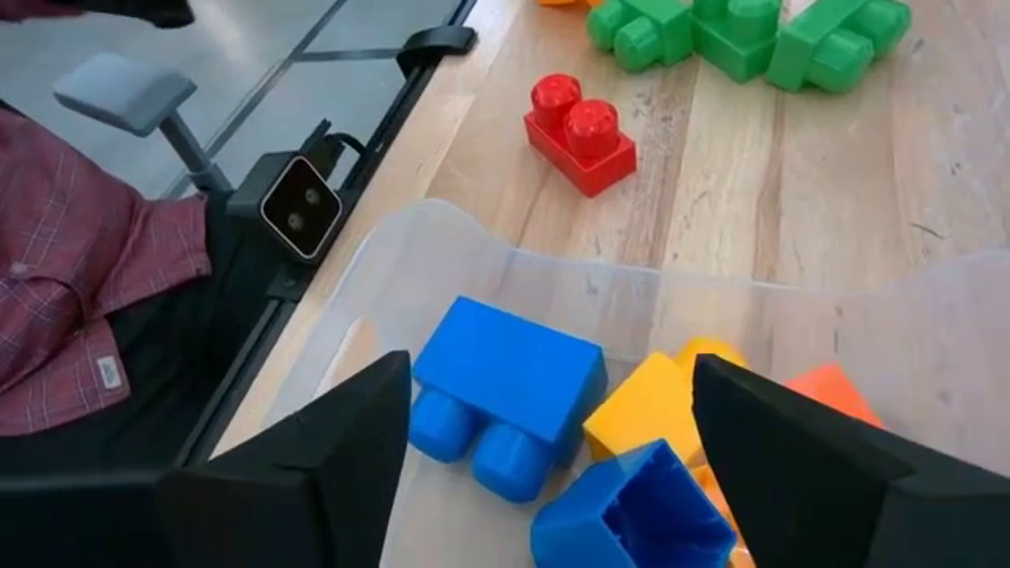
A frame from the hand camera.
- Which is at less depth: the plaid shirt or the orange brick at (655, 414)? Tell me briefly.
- Going with the orange brick.
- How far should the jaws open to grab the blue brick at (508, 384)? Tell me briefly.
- Best guess: 0.066 metres.
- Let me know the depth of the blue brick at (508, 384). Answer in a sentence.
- It's about 0.179 metres away.
